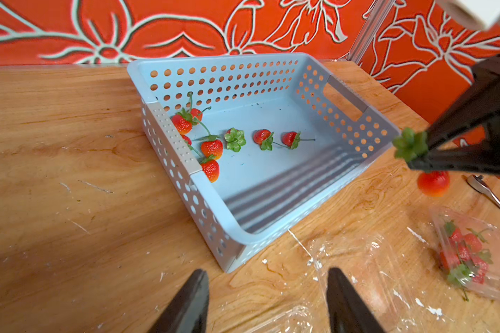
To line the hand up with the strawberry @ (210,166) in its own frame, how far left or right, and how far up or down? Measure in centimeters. Left by 6.3 cm, then down by 5.1 cm
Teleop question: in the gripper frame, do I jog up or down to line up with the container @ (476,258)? Down
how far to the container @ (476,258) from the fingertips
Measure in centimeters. 32.4 cm
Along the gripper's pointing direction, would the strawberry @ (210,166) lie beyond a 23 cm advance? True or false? False
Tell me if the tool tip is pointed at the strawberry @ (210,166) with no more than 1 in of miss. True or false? False
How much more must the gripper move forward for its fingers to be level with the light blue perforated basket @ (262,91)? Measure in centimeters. 32.3 cm
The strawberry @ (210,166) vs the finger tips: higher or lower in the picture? Higher
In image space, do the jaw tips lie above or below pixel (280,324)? Above
